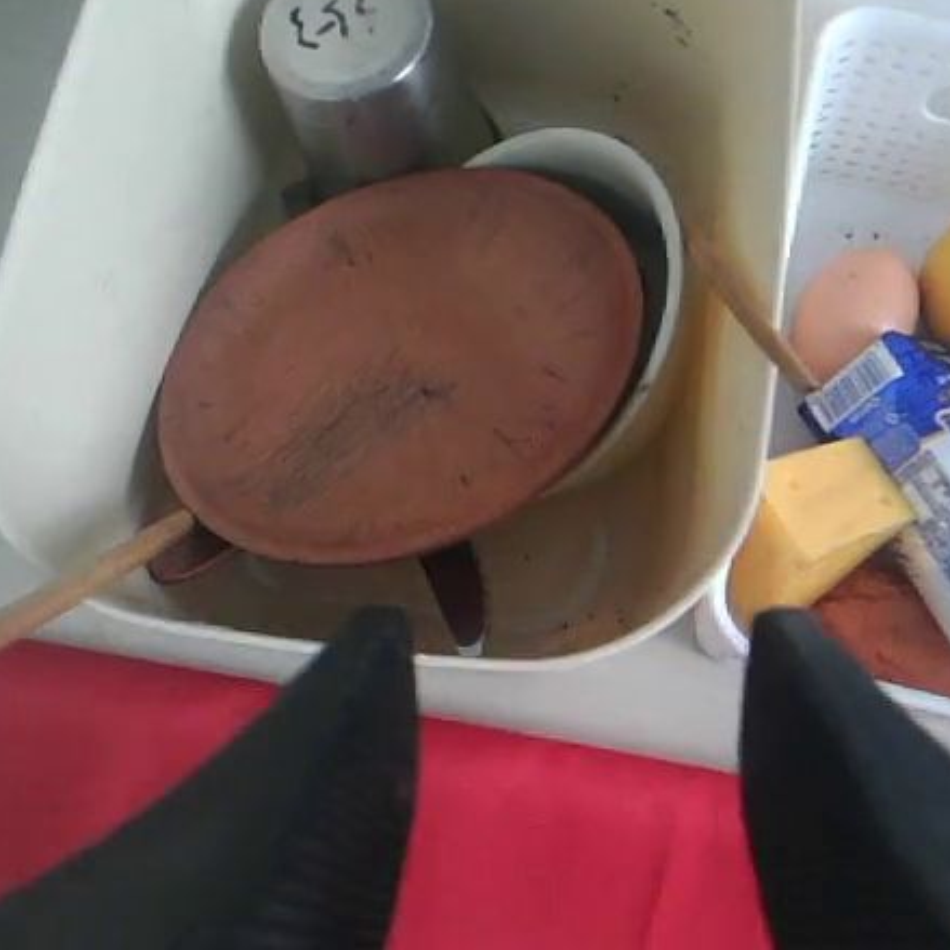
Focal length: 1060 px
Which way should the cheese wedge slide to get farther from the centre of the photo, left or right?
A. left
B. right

B

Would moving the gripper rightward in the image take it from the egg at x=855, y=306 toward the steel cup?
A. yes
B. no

B

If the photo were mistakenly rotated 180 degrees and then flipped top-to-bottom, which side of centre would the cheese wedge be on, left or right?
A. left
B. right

A

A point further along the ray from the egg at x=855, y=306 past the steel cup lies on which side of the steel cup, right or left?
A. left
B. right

A

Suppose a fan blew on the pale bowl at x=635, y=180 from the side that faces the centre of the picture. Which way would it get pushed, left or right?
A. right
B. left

A

